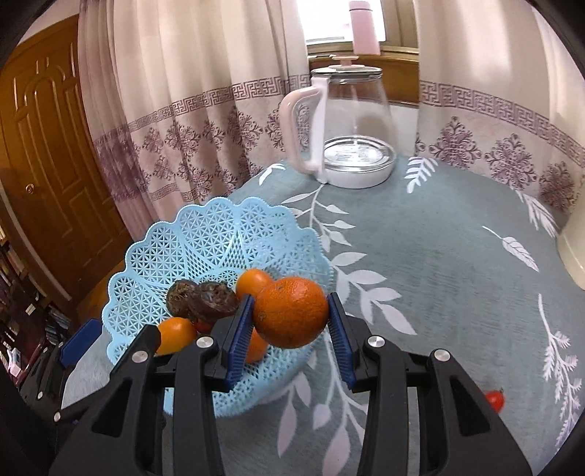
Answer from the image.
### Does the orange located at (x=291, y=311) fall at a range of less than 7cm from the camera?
No

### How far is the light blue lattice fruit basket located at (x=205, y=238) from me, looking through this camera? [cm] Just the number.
25.0

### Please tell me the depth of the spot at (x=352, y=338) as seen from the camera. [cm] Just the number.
8.0

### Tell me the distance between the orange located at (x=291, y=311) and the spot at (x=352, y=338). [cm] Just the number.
3.1

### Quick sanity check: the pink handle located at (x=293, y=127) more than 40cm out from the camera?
No

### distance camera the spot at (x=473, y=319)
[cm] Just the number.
15.6

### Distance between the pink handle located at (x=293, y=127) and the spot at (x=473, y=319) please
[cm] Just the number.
31.3

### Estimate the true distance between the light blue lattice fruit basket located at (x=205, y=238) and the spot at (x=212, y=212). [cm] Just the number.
3.1

